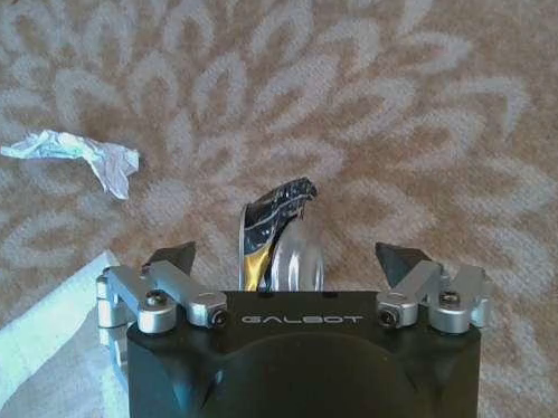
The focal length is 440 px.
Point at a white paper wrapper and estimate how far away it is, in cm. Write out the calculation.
Pixel: (112, 161)
Edges: (27, 137), (128, 175)
Size in pixels = √((128 - 27)² + (175 - 137)²) = 108 px
Physical size ≈ 7.2 cm
Depth = focal length × physical size / size in pixels = 440 × 7.2 / 108 = 29.3 cm
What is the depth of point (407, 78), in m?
0.281
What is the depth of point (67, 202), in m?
0.287
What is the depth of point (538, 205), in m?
0.245
